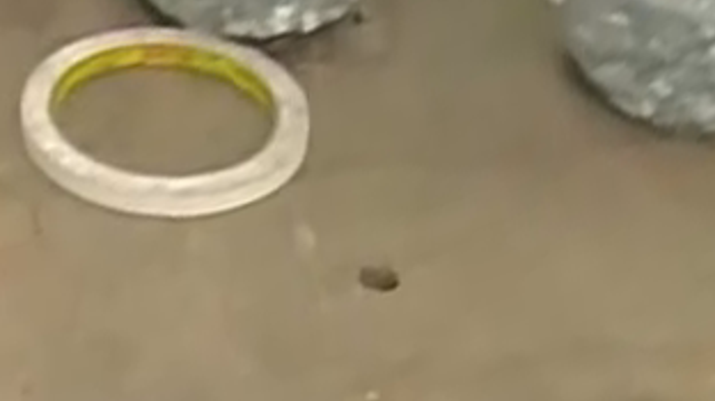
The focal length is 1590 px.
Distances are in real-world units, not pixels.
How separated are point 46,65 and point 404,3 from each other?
0.149 meters

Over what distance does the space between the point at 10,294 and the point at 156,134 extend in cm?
9.7

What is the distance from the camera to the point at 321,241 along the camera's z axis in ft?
1.674

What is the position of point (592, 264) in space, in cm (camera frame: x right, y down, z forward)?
(7.5, 2.1, 52.2)

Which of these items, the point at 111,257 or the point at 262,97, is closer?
the point at 111,257

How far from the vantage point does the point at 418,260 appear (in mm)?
515

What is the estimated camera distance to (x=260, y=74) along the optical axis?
0.574 m

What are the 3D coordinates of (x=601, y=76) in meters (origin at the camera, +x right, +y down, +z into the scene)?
(0.088, -0.045, 0.588)

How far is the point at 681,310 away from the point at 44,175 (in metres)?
0.209

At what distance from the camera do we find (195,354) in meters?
0.466

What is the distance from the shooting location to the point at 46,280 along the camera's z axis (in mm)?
483

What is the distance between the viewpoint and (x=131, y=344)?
46.4 centimetres

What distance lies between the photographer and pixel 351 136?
1.817 ft

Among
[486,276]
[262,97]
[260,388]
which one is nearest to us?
[260,388]

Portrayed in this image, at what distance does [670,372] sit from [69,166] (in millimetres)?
200

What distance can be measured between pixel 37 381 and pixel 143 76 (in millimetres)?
151

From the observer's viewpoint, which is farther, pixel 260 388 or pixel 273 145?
pixel 273 145

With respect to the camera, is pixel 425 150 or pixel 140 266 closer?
pixel 140 266

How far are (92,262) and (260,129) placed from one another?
3.44 inches

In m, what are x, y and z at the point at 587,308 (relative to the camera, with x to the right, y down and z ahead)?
(0.071, 0.033, 0.505)

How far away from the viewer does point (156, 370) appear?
17.96 inches

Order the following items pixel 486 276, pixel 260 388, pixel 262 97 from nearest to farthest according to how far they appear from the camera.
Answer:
pixel 260 388 < pixel 486 276 < pixel 262 97

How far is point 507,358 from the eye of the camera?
1.586 ft
